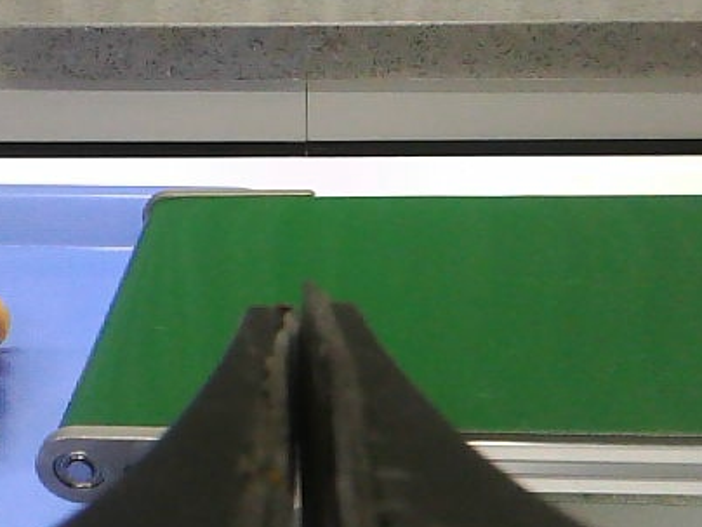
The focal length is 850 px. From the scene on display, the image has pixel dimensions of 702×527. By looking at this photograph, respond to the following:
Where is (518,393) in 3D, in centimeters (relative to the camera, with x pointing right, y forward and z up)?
(5.4, 28.9, -4.1)

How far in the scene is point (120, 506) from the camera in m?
0.067

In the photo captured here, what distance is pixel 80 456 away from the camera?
0.271 metres

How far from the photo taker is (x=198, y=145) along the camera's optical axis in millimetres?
585

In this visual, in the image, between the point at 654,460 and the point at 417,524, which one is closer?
the point at 417,524

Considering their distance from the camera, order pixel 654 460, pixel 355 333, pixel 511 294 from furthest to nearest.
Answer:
1. pixel 511 294
2. pixel 654 460
3. pixel 355 333

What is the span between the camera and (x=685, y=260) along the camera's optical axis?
0.354 metres

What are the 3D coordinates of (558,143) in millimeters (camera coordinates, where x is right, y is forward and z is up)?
(140, 585, 81)

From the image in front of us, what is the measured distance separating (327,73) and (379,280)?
0.805 ft

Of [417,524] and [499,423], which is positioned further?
[499,423]

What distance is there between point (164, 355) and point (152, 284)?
4.4 centimetres

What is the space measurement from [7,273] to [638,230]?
1.033 feet

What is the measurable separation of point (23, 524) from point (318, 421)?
264mm

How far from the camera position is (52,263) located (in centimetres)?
46.0

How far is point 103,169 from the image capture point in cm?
56.1

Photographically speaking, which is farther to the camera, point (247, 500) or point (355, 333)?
point (355, 333)

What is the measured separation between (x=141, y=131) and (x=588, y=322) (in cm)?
36.0

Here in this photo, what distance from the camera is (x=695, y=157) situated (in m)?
0.579

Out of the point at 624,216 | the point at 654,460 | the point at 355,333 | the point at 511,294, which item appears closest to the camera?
the point at 355,333

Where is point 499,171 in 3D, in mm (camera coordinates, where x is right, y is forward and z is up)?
(97, 562, 60)

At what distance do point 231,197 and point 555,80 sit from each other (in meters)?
0.260

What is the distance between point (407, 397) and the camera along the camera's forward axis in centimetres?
8.9

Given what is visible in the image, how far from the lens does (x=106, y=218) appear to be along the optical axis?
46.9 centimetres
